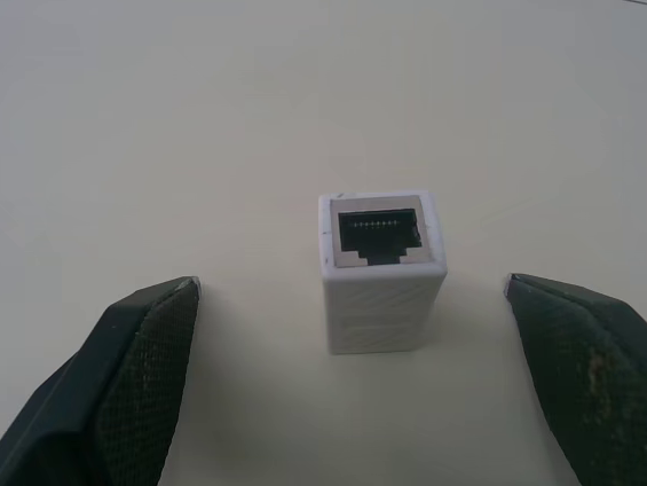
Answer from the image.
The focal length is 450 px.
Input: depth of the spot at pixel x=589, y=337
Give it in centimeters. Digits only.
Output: 7.0
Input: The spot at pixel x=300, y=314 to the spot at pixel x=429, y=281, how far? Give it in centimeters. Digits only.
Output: 3.7
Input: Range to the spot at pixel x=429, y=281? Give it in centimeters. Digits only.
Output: 7.8
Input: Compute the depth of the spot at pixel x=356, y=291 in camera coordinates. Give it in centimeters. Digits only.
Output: 8.1
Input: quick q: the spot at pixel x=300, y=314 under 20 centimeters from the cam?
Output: Yes
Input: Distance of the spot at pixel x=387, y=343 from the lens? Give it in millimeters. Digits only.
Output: 96
